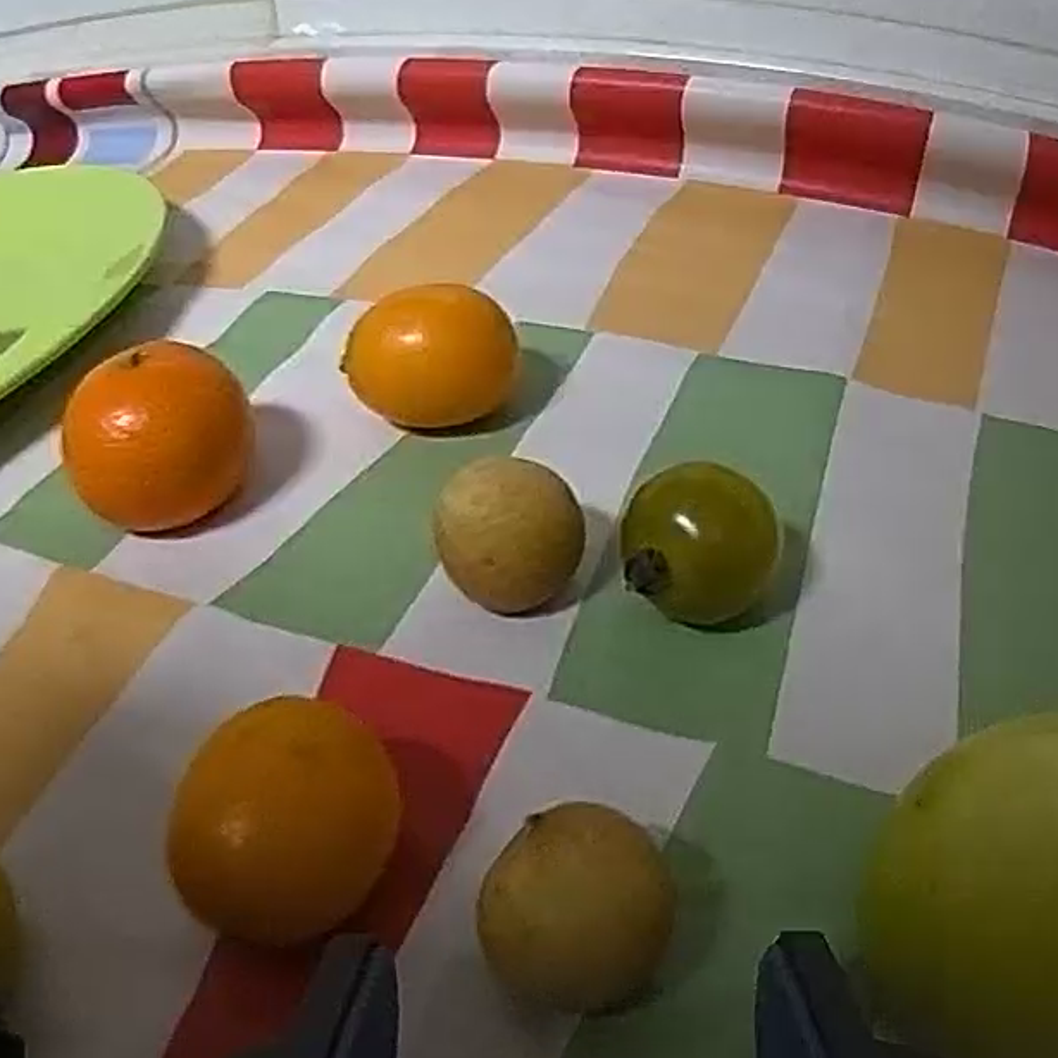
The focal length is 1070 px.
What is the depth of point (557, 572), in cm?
18.3
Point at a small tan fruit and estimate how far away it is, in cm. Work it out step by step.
Location: (574, 907)
Edges: (531, 1002), (624, 816)
Size in pixels = √((624 − 531)² + (1002 − 816)²) = 208 px
True size ≈ 2.7 cm
Distance = focal length × true size ÷ size in pixels = 1070 × 2.7 ÷ 208 = 13.9 cm
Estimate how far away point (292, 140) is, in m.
0.36
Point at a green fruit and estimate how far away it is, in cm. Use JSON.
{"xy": [1053, 869], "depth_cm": 10.8}
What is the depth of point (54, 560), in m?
0.21
